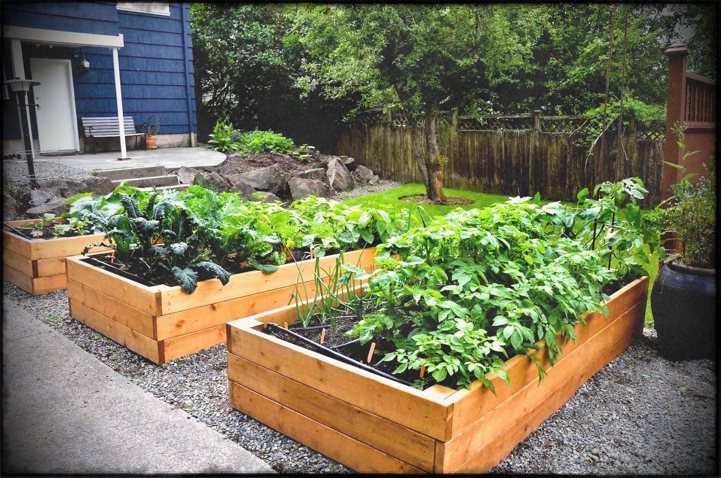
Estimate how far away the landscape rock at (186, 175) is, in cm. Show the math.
Endpoints: (176, 172), (199, 172)
Real size ≈ 32.4 cm
Apparent size = 199 - 176 = 23 px
Focal length ≈ 550 px
Depth = focal length * real size / apparent size = 550 * 32.4 / 23 = 774.8 cm
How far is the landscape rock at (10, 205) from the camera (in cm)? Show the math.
Endpoints: (7, 193), (7, 220)
Real size ≈ 27.9 cm
Apparent size = 220 - 193 = 27 px
Depth = focal length * real size / apparent size = 550 * 27.9 / 27 = 568.3 cm
